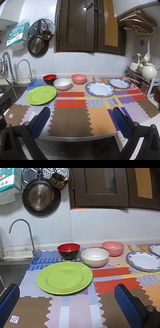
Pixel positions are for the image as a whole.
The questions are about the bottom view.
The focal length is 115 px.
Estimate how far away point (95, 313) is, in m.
0.26
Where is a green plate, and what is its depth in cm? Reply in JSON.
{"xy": [64, 278], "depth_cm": 42.8}
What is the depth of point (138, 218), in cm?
61.4
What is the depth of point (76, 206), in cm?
67.9
